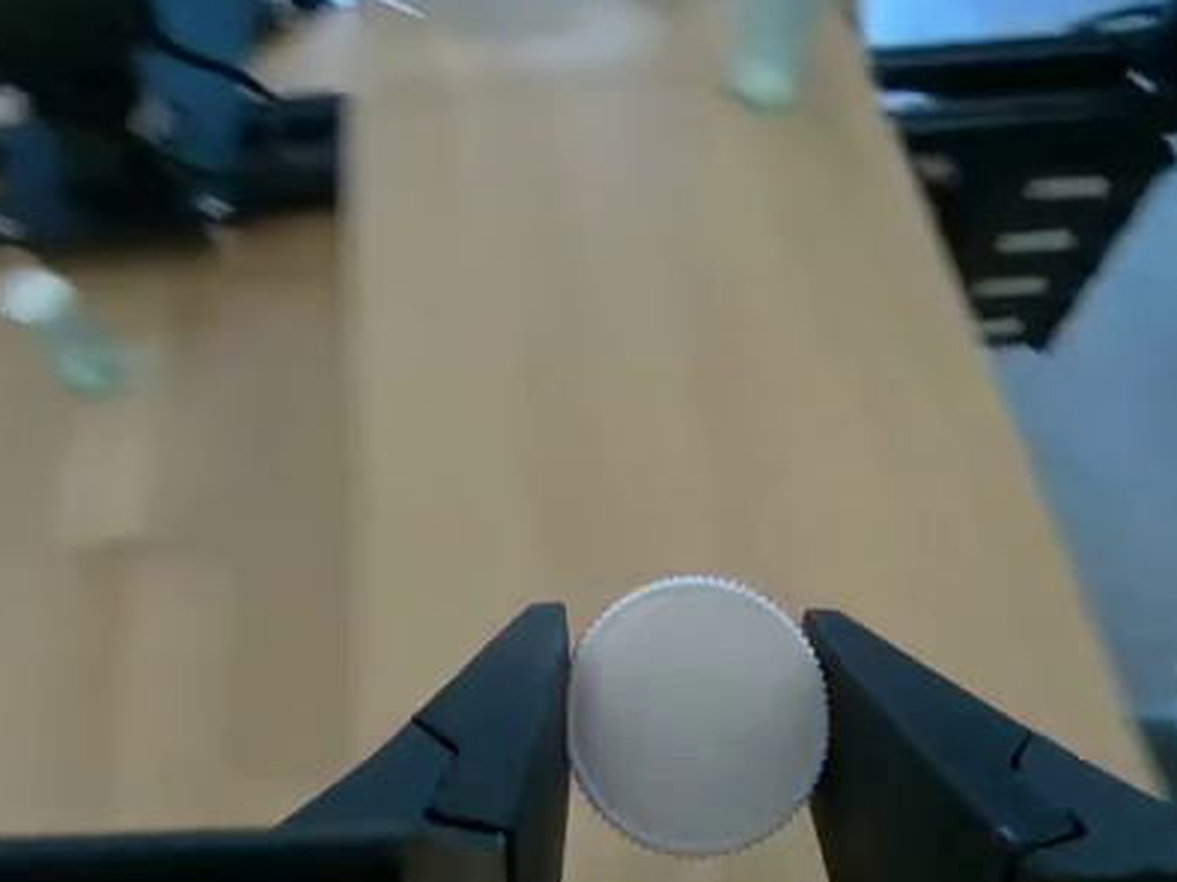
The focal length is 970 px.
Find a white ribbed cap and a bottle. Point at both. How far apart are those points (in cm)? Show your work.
White ribbed cap: pixel (698, 692), depth ≈ 9.7 cm
Bottle: pixel (764, 73), depth ≈ 34.8 cm
Gap in the image plane ≈ 17.9 cm
Depth gap = 34.8 − 9.7 = 25.1 cm
Total distance = √(gap in the image plane² + depth gap²) = √(17.9² + 25.1²) = 30.8 cm
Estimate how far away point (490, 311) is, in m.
0.311
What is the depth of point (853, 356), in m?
0.303
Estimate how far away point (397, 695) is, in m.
0.249
